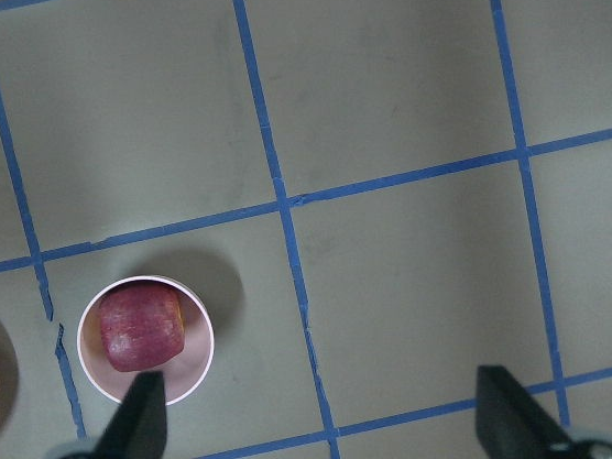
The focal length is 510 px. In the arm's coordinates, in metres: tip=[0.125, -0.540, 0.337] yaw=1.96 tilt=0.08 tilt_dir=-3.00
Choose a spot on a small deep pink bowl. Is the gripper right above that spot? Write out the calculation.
Small deep pink bowl: at (185, 371)
Where the gripper would land: (288, 247)
Gap right in the image ≈ -0.100 m
Gap up in the image ≈ -0.111 m
Image right, in the arm's axes = (cos(yaw), sin(yaw)) = (cos(1.96), sin(1.96)) = (-0.379, 0.925)
Image up, in the arm's axes = (-sin(yaw), cos(yaw)) = (-0.925, -0.379)
Move = gap right · image right + gap up · image up = -0.100 · (-0.379, 0.925) + (-0.111) · (-0.925, -0.379) = (0.141, -0.050) m
New position = tip + move = (0.125, -0.540) + (0.141, -0.050) = (0.266, -0.590) m
Distance to move = √(0.141² + (-0.050)²) = 0.150 m
Lined up (within 0.02 m)? 0.150 ≥ 0.02, so no
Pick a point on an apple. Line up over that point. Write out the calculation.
Apple: at (139, 313)
Where the gripper would land: (288, 247)
Gap right in the image ≈ -0.132 m
Gap up in the image ≈ -0.047 m
Image right, in the arm's axes = (cos(yaw), sin(yaw)) = (cos(1.96), sin(1.96)) = (-0.379, 0.925)
Image up, in the arm's axes = (-sin(yaw), cos(yaw)) = (-0.925, -0.379)
Move = gap right · image right + gap up · image up = -0.132 · (-0.379, 0.925) + (-0.047) · (-0.925, -0.379) = (0.094, -0.104) m
New position = tip + move = (0.125, -0.540) + (0.094, -0.104) = (0.219, -0.644) m
Distance to move = √(0.094² + (-0.104)²) = 0.140 m
Lined up before moving (within 0.02 m)? 0.140 ≥ 0.02, so no
